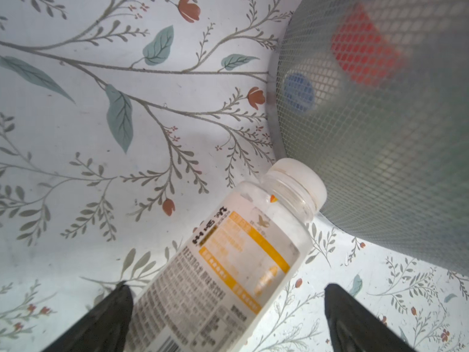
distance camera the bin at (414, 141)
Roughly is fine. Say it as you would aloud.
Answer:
Eight centimetres
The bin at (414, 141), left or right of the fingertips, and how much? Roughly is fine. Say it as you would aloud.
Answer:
Right eight centimetres
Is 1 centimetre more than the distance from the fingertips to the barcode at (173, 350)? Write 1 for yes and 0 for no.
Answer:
0
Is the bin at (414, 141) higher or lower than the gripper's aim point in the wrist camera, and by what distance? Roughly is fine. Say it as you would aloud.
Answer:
Up six centimetres
